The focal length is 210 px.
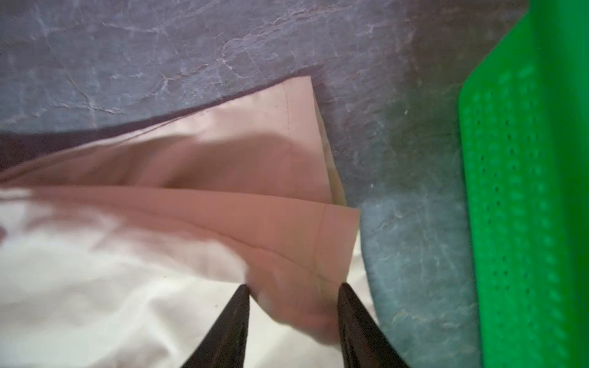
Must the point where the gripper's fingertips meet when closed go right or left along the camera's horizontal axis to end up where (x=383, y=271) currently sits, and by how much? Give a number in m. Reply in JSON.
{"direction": "right", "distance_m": 0.073}

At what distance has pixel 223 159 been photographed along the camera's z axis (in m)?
0.165

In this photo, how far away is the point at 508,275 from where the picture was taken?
11.8cm

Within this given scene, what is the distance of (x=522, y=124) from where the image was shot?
10.0 centimetres

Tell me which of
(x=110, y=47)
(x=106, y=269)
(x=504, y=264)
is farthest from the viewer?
(x=110, y=47)

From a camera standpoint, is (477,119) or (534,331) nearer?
(534,331)

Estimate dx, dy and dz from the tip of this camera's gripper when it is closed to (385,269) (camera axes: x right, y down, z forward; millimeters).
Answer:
(75, 15, 67)

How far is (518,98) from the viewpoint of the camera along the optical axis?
0.102 meters

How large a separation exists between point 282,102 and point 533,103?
0.140 metres

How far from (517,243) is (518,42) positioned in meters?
0.095

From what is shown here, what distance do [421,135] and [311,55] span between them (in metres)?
0.109

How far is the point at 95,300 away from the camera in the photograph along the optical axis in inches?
5.65

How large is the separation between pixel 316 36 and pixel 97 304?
0.827ft

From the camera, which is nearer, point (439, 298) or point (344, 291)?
point (344, 291)

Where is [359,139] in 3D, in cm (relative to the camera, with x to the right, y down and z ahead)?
(5.6, -3.0, 16.8)

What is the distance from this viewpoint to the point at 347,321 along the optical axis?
0.079 metres

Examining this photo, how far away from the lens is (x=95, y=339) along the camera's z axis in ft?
0.473

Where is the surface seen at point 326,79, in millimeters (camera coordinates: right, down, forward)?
(30, -78, 172)

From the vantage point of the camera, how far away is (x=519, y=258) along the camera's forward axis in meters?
0.109

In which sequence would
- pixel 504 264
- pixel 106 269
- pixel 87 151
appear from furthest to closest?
pixel 87 151 > pixel 106 269 > pixel 504 264

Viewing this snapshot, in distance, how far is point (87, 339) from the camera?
14.4cm

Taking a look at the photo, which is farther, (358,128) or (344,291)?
(358,128)

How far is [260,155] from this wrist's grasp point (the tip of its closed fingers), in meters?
0.100

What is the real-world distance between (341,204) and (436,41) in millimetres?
149

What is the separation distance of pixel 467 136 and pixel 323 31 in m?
0.136

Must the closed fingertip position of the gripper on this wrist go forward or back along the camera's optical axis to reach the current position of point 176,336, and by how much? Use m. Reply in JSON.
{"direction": "forward", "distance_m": 0.050}

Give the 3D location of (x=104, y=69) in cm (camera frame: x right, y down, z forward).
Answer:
(-16.5, -9.1, 18.3)
